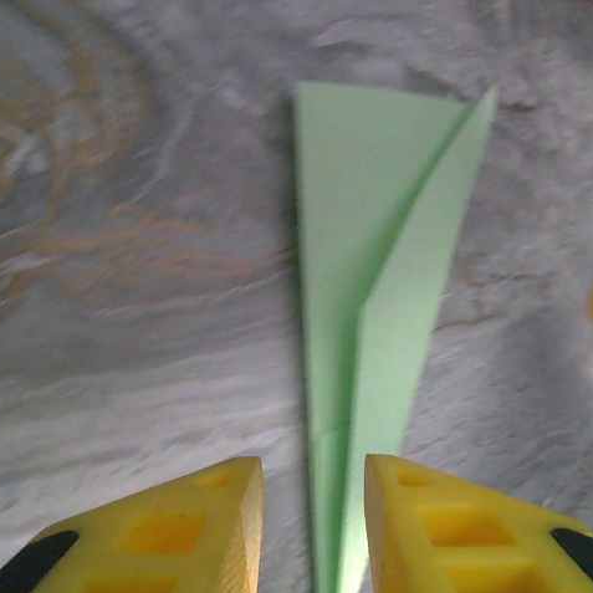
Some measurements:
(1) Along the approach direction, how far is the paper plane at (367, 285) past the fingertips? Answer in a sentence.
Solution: The fingertips would come level with the paper plane at (367, 285) after a forward move of 3.0 inches.
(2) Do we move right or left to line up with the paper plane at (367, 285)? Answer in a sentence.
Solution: To grasp the paper plane at (367, 285), the jaws have to slide right.
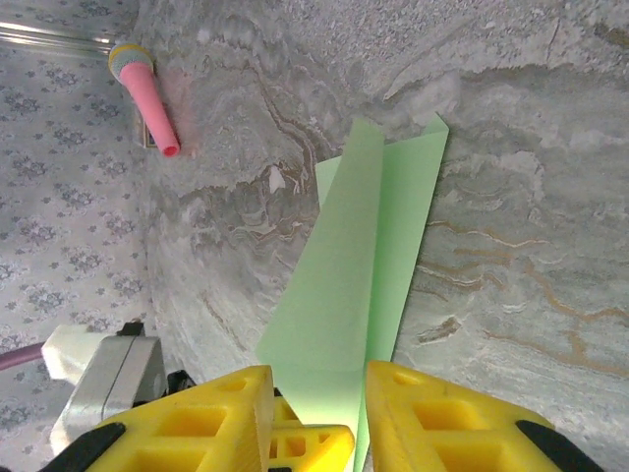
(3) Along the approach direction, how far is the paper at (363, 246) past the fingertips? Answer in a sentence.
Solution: The fingertips would come level with the paper at (363, 246) after a forward move of 3.4 inches.
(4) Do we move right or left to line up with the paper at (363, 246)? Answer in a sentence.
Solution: To grasp the paper at (363, 246), the jaws have to slide right.
